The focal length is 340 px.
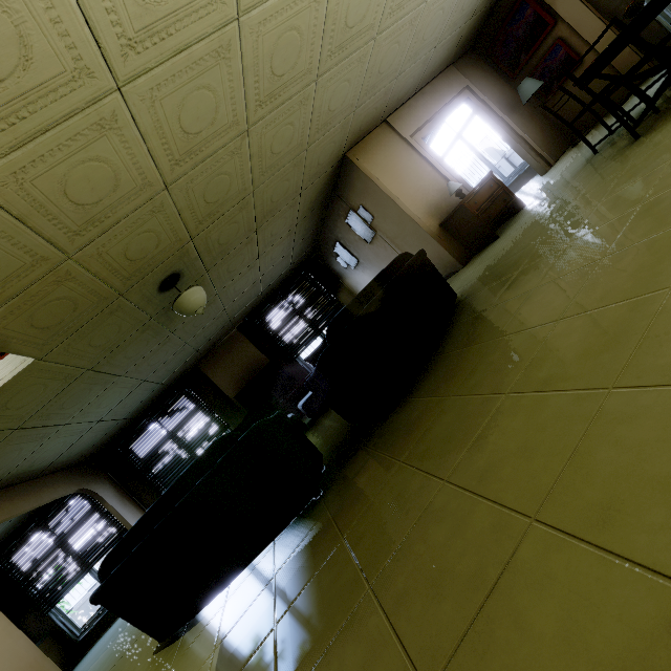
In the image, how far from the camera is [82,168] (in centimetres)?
229

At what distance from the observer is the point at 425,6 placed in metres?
4.21

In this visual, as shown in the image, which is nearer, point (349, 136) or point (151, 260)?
point (151, 260)

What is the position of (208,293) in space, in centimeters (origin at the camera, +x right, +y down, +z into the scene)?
(-212, -71, 559)

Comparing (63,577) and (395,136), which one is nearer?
(395,136)

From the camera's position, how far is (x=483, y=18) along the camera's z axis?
6.09m

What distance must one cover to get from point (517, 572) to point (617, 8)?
313 inches

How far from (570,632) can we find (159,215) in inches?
150

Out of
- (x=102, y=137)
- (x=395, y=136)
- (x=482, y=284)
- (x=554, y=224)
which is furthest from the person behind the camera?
(x=395, y=136)

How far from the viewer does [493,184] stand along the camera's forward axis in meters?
5.32

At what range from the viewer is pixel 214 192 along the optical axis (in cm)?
366

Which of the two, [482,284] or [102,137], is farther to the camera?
[482,284]

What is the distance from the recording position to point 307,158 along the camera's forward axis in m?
4.79

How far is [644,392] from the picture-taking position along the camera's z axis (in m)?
0.97

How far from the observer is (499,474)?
1194 mm

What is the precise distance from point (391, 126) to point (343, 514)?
6291 mm

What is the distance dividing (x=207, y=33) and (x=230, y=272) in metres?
3.64

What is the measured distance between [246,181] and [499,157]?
15550mm

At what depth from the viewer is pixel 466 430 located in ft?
5.27

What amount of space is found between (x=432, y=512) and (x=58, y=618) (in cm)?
963

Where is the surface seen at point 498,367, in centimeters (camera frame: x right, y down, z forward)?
(89, 18, 184)

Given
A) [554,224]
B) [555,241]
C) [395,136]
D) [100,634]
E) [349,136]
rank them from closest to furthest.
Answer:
[555,241] < [554,224] < [349,136] < [395,136] < [100,634]

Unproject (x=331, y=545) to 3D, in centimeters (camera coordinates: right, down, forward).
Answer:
(-2, 113, 181)
